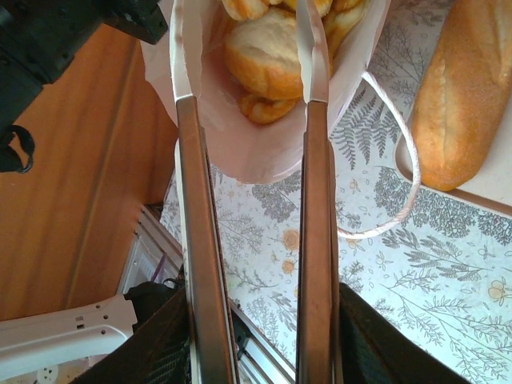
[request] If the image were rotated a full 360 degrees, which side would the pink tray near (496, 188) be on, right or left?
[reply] Right.
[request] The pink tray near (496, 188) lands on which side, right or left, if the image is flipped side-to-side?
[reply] Left.
